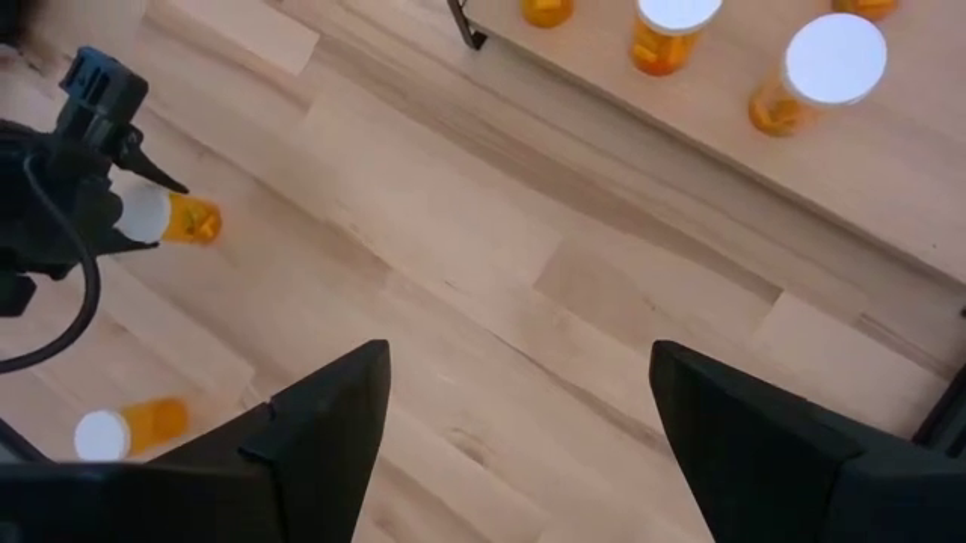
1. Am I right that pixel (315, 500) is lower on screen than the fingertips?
yes
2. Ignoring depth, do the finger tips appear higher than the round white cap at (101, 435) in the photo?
yes
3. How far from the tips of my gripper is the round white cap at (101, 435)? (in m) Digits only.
0.41
